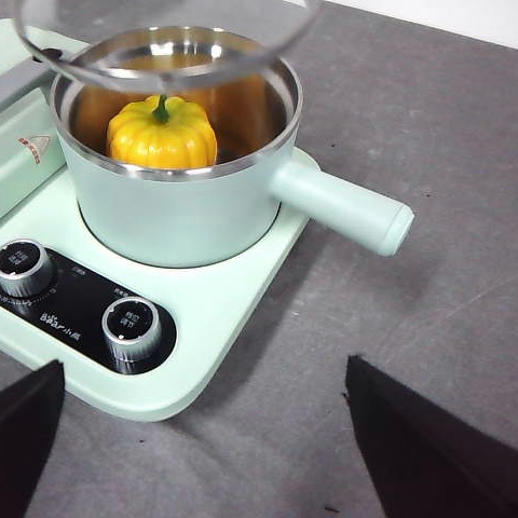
Which side of the frame must the lid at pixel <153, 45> be shifted toward so it is in line with the gripper?
right
camera frame: the location of the lid at pixel <153, 45> relative to the glossy yellow pumpkin at pixel <160, 132>, as left/right, up/down, forward/back distances? Give it in mm.
6 millimeters left / 67 millimeters up / 17 millimeters forward
